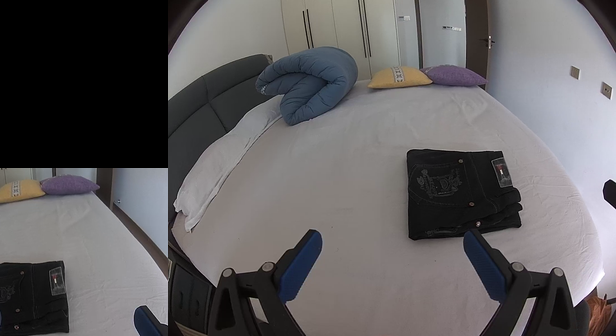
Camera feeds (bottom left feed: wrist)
> Camera distance of the spot at (70,281)?
18.8 inches
> Camera distance of the spot at (3,227)?
31.6 inches
> Camera distance of the spot at (46,194)?
48.5 inches
